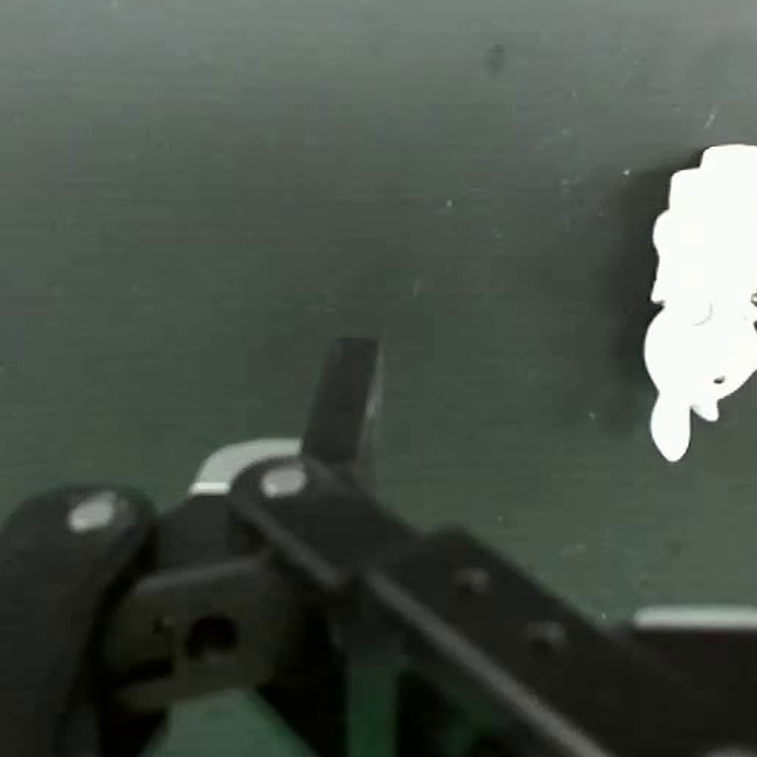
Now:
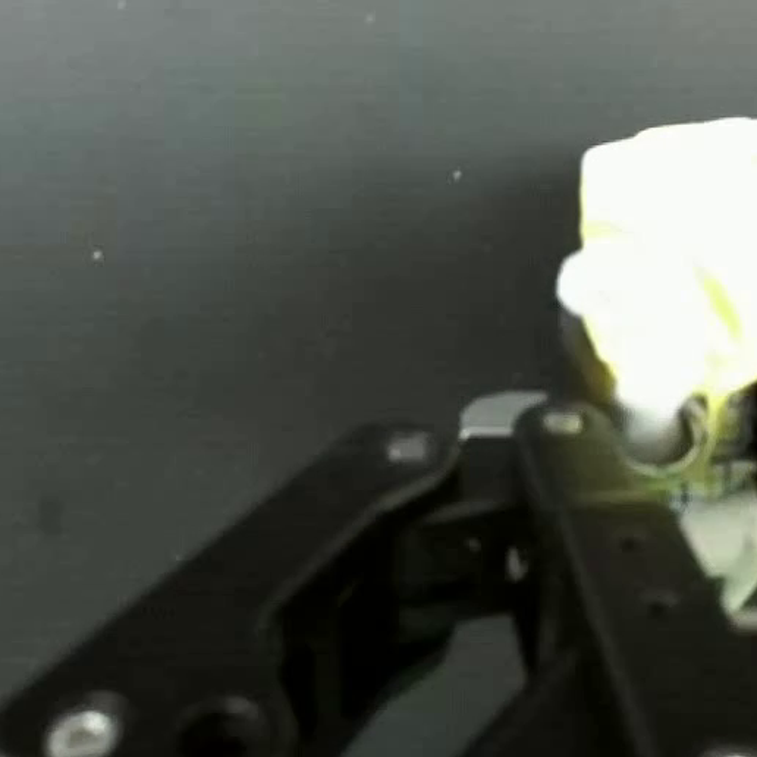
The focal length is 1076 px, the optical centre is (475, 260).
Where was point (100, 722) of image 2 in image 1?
on the gripper
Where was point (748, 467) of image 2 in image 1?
moved
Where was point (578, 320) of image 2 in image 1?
moved
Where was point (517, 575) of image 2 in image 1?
on the gripper
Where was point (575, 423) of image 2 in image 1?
on the gripper
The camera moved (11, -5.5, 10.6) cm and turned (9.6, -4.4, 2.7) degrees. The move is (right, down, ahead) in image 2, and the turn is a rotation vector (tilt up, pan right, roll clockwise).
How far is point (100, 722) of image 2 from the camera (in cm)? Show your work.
Match in image 1: it moves with the camera, so can't triangulate
Depth ≈ 8.1 cm
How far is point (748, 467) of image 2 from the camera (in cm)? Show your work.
Match in image 1: it moved, so can't triangulate
Depth ≈ 15.5 cm
